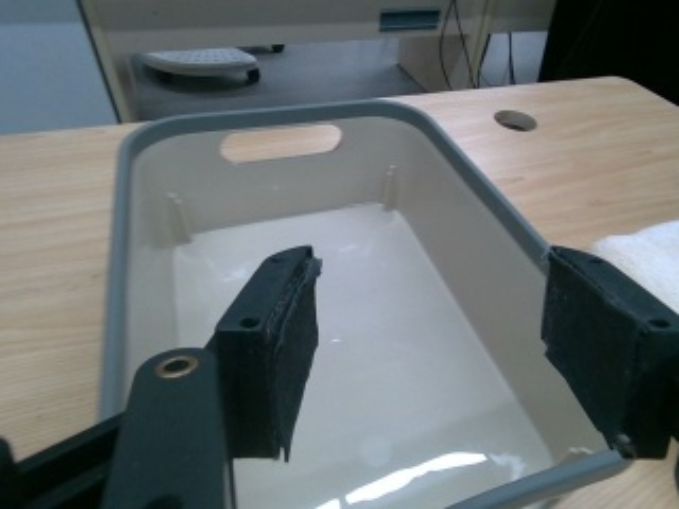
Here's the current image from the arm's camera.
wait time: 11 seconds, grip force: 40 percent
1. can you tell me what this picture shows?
a black gripper is held open over an empty beige bin with a grey rim, with some white cloth off to the right.
2. Along the optical axis, what's the offset from pixel (648, 440) to pixel (310, 172)? Answer in a sentence.
From the viewpoint, pixel (310, 172) is farther than pixel (648, 440) by approximately 274 mm.
3. If I'm looking through this camera, how far away is pixel (166, 249)? Answer in a sentence.
The distance between the camera and pixel (166, 249) comes out to 315 mm.
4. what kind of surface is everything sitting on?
a light wood-grain table
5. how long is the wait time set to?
the wait time is 11 seconds.
6. Depth-wise, how much farther is the bin near (357, 308) than pixel (376, 459)? Answer in a sentence.
The bin near (357, 308) is farther from the camera than pixel (376, 459) by 69 mm.
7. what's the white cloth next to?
the beige bin, on its right side
